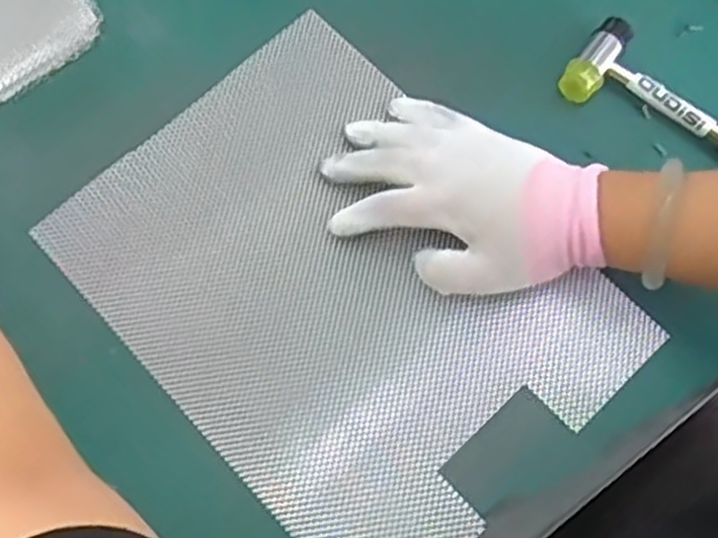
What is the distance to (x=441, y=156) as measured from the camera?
48.7cm

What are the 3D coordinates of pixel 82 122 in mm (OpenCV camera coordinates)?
(-192, -102, 549)

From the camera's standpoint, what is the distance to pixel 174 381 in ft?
1.608

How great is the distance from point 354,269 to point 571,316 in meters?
0.140

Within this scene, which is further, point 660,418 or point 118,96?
point 118,96

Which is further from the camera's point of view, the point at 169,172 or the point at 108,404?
the point at 169,172

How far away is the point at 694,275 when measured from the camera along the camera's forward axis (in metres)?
0.449

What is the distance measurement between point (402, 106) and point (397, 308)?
5.52 inches

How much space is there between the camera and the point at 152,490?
0.465 meters

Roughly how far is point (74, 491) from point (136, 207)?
0.850 ft

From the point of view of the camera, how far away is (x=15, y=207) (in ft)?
1.731

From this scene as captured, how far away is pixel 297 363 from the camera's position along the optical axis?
1.630 ft

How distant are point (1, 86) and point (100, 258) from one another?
14.1 cm

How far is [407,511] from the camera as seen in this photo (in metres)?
0.464

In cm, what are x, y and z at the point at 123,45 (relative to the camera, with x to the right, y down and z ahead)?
(-16.7, -15.9, 56.1)

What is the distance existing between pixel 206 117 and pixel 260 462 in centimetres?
23.5

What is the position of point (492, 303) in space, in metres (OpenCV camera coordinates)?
(0.084, 0.022, 0.497)

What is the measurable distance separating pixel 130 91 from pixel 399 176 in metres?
0.209

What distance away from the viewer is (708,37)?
55.3cm

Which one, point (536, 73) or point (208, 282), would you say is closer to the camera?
point (208, 282)

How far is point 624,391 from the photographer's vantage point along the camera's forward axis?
1.620ft
